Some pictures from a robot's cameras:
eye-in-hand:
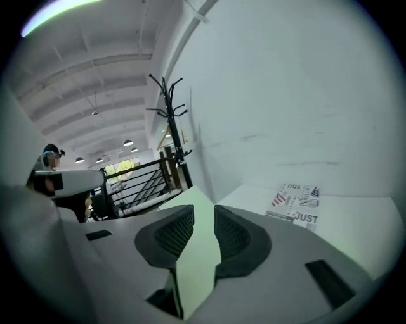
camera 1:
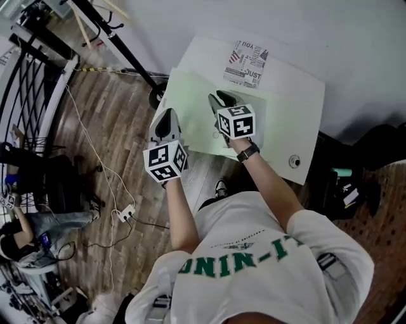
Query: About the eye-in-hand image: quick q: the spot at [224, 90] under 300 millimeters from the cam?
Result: No
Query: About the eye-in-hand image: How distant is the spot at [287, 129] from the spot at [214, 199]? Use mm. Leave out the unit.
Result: 869
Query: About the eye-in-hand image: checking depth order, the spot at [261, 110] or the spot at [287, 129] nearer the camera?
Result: spot at [287, 129]
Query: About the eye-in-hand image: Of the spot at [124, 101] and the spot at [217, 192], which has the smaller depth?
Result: spot at [217, 192]
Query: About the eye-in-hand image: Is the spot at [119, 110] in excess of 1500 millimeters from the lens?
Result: Yes
